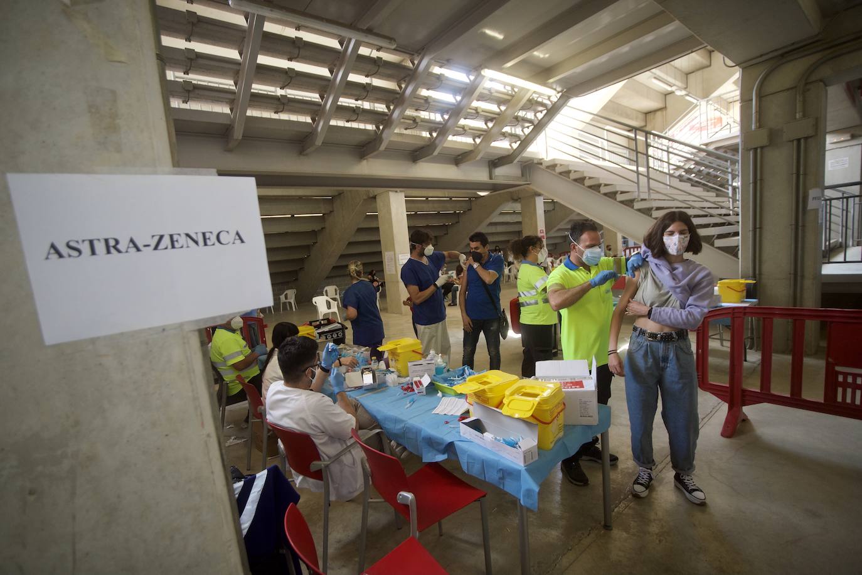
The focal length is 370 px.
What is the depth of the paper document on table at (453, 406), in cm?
212.7
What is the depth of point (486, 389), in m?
1.834
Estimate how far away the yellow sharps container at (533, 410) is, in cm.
165.0
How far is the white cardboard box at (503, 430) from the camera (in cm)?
170.5
